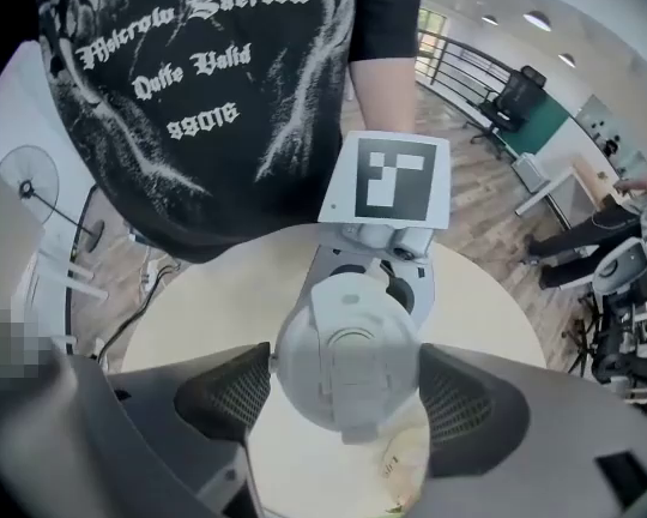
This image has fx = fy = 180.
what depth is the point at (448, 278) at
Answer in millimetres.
Approx. 293 mm

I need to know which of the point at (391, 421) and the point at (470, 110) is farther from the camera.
The point at (470, 110)

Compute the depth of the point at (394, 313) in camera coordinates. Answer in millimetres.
Approx. 90 mm

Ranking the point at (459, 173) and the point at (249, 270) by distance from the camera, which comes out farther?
The point at (459, 173)

